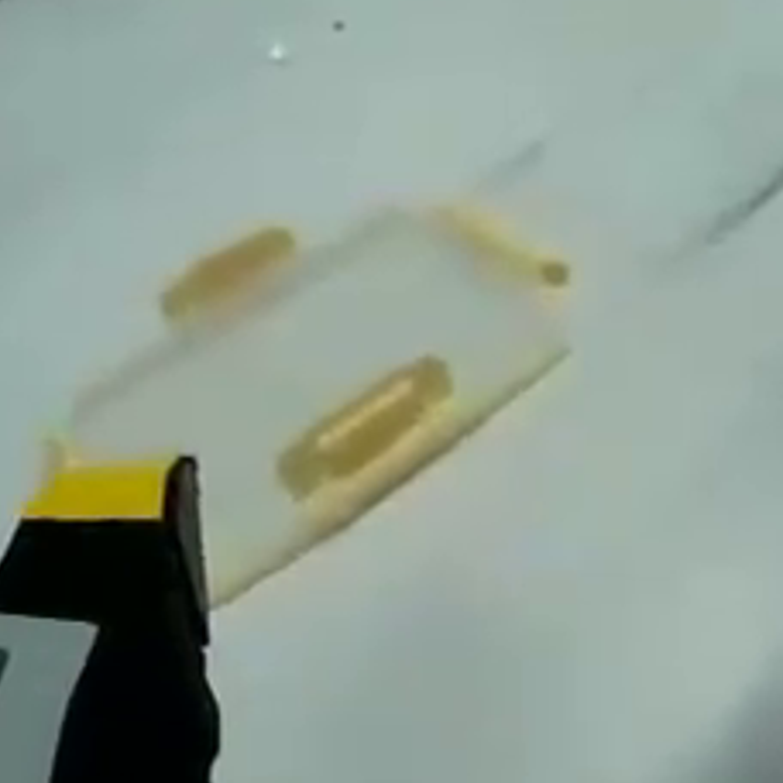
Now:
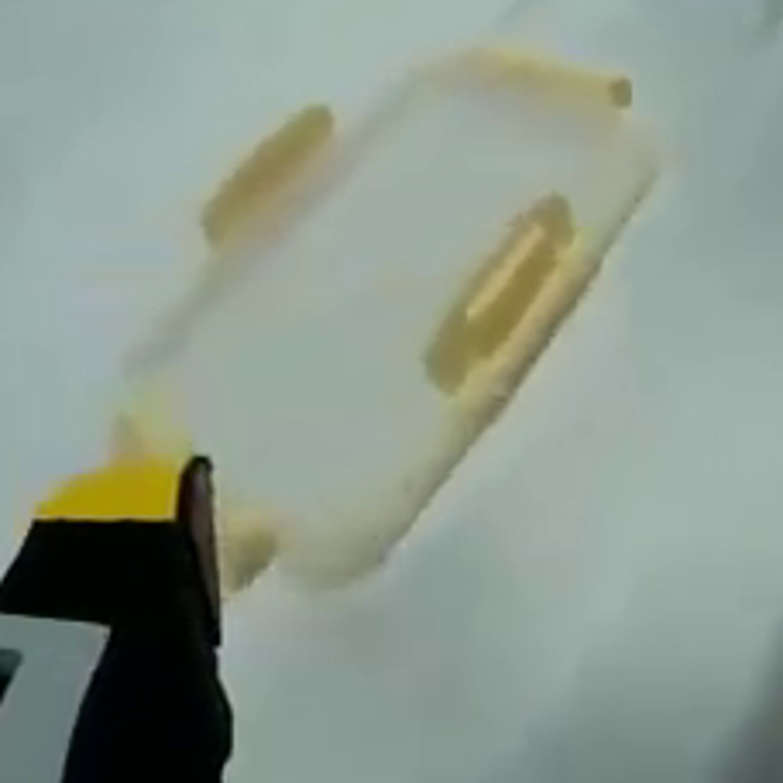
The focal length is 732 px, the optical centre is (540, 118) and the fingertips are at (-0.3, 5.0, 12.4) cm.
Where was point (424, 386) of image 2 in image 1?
[276, 487]
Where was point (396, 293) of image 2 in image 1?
[291, 399]
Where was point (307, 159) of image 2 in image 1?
[265, 269]
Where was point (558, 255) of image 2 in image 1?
[427, 410]
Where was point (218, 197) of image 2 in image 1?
[179, 284]
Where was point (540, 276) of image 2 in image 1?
[404, 424]
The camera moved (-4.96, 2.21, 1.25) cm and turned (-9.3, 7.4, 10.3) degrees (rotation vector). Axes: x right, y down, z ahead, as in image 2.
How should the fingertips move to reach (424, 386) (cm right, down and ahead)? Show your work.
Same point in image 1: (276, 487)
Lens distortion: too large to triangulate
Estimated depth ≈ 18.7 cm
Right of the camera ≈ -3.1 cm
Down from the camera ≈ 7.2 cm
Offset = (right, down, depth) - fingertips = (-3.1, 7.2, 18.7) - (-0.3, 5.0, 12.4) = (-2.8, 2.2, 6.3) cm
Between the fingers? no
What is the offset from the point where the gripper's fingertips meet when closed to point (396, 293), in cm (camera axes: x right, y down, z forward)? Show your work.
Same point in image 1: (291, 399)
Lens distortion: too large to triangulate
Estimated depth ≈ 21.1 cm
Right of the camera ≈ -4.3 cm
Down from the camera ≈ 5.2 cm
Offset = (right, down, depth) - fingertips = (-4.3, 5.2, 21.1) - (-0.3, 5.0, 12.4) = (-4.0, 0.2, 8.7) cm
Between the fingers? no
